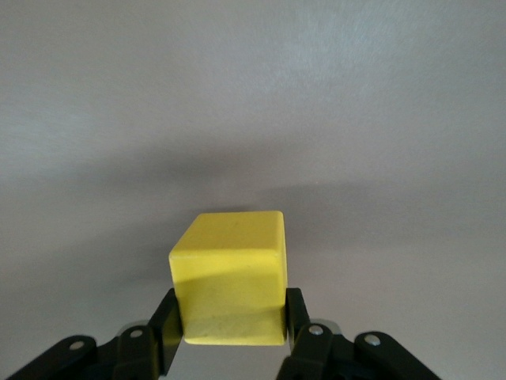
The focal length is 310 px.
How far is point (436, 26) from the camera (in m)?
0.19
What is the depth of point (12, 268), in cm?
24.1
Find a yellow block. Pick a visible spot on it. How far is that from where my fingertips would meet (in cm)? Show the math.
Where the fingertips would meet: at (234, 302), depth ≈ 16.4 cm
Yellow block: at (227, 260), depth ≈ 12.6 cm
Forward = object depth - fingertip depth = 12.6 - 16.4 = -3.8 cm
Right of the fingertips ≈ -0.1 cm
Down from the fingertips ≈ -3.1 cm
Straight-line distance = √(forward² + right² + down²) = √((-3.8)² + (-0.1)² + (-3.1)²) = 4.9 cm
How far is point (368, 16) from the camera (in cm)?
18.6
